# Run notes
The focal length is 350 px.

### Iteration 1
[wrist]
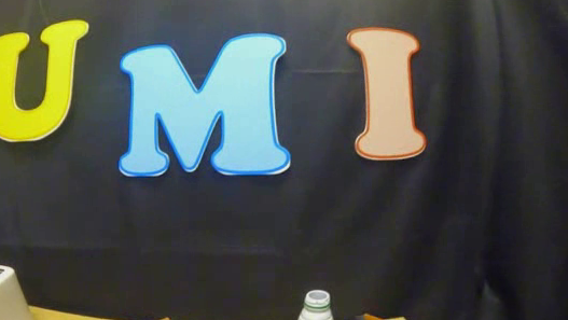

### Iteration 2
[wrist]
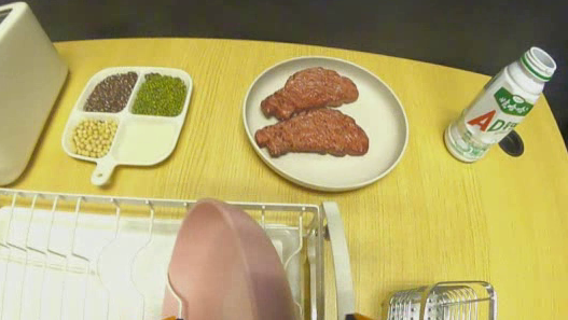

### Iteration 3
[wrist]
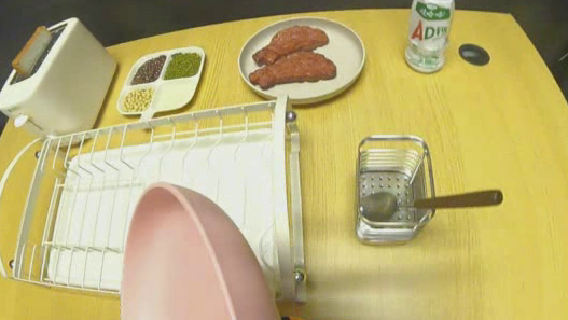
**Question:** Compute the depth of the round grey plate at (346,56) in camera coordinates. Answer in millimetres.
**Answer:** The depth is 543 millimeters.

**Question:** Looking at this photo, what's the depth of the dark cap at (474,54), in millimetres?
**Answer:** Its depth is about 517 millimeters.

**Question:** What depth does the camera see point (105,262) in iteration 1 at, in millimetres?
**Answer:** The depth is 643 millimeters.

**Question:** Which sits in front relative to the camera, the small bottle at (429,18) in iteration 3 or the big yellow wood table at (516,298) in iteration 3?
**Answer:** I'd say the big yellow wood table.

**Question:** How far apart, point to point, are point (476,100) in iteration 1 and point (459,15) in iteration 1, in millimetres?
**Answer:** It's about 236 millimeters.

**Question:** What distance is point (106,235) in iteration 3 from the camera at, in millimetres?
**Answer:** Around 441 millimeters.

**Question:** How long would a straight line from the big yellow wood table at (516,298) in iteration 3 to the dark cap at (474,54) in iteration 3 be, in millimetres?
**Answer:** Estimated: 444 millimeters.

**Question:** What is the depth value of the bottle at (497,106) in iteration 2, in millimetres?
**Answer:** 332 millimeters, roughly.

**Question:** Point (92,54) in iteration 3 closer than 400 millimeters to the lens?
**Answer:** No

